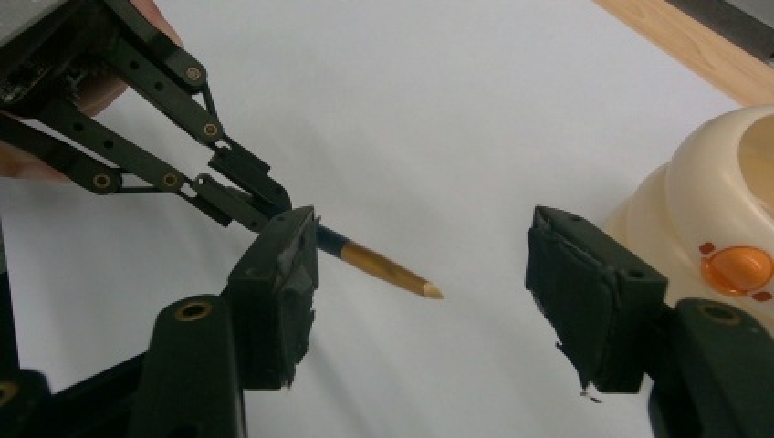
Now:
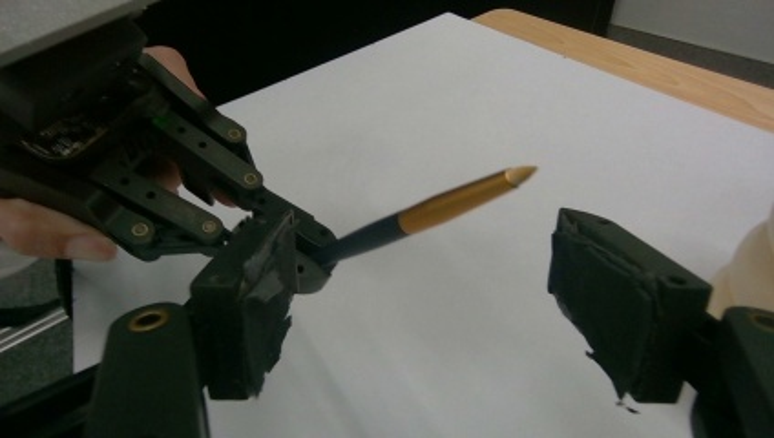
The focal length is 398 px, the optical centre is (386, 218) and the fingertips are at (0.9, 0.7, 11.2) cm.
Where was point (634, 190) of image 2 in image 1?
[575, 120]
